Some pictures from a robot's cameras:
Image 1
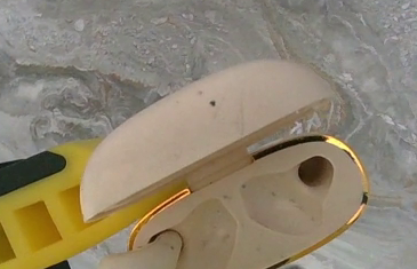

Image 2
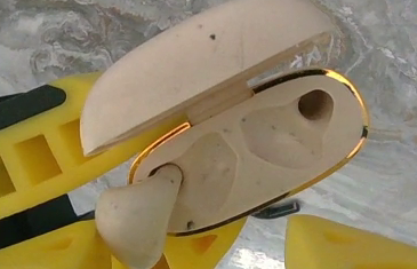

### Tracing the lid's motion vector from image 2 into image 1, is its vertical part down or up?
down

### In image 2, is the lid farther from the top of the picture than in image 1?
no

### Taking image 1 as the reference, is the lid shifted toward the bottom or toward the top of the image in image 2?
toward the top

